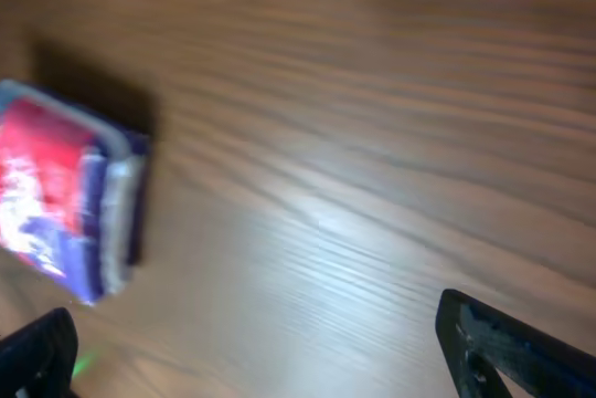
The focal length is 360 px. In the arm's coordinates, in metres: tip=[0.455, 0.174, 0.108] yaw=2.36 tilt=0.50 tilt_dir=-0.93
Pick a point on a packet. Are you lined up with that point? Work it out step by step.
Packet: pixel (50, 205)
Where the gripper would land: (349, 196)
Gap right in the image ≈ -0.169 m
Gap up in the image ≈ -0.017 m
Image right, in the arm's axes = (cos(yaw), sin(yaw)) = (cos(2.36), sin(2.36)) = (-0.710, 0.704)
Image up, in the arm's axes = (-sin(yaw), cos(yaw)) = (-0.704, -0.710)
Move = gap right * image right + gap up * image up = -0.169 * (-0.710, 0.704) + (-0.017) * (-0.704, -0.710) = (0.132, -0.107) m
Goal = tip + move = (0.455, 0.174) + (0.132, -0.107) = (0.587, 0.067) m
Distance to move = sqrt(0.132^2 + (-0.107)^2) = 0.170 m
Lined up (within 0.02 m)? 0.170 >= 0.02, so no
